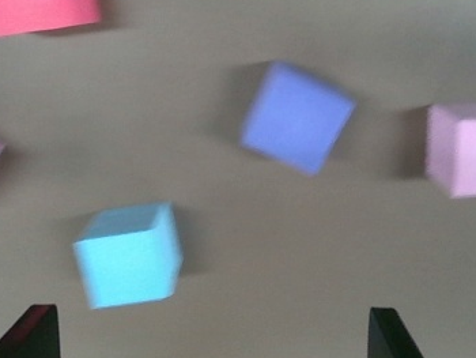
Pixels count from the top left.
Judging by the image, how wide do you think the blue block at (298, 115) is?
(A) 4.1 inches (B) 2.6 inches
(B) 2.6 inches
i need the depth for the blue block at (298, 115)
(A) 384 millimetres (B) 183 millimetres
(A) 384 millimetres
